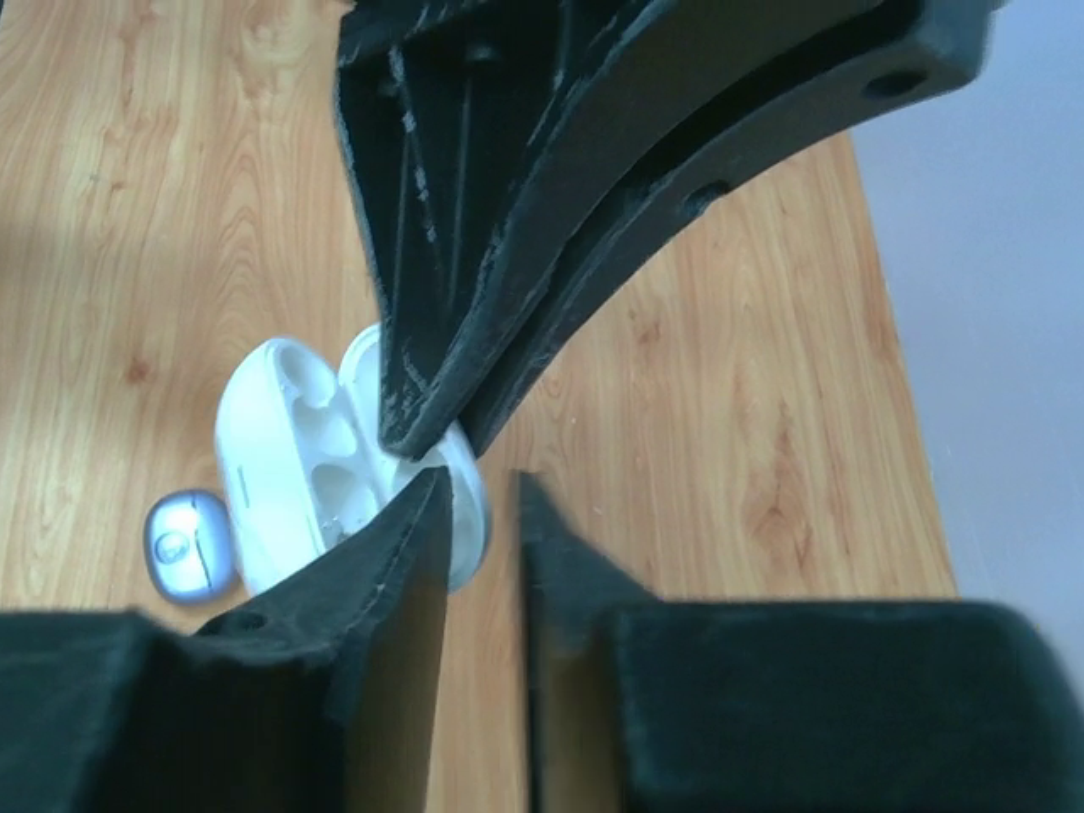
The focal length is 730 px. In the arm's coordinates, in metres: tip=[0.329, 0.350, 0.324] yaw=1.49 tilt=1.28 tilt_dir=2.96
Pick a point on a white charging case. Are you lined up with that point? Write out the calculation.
White charging case: at (312, 478)
Going straight down, the gripper lands at: (330, 622)
Gap right in the picture ≈ -0.033 m
Gap up in the picture ≈ 0.000 m
Picture right, in the arm's axes = (cos(yaw), sin(yaw)) = (cos(1.49), sin(1.49)) = (0.081, 0.997)
Picture up, in the arm's axes = (-sin(yaw), cos(yaw)) = (-0.997, 0.081)
Move = gap right * picture right + gap up * picture up = -0.033 * (0.081, 0.997) + 0.000 * (-0.997, 0.081) = (-0.003, -0.033) m
Target = tip + move = (0.329, 0.350) + (-0.003, -0.033) = (0.326, 0.317) m
Length of the move = sqrt((-0.003)^2 + (-0.033)^2) = 0.033 m
Lined up (within 0.02 m)? 0.033 >= 0.02, so no
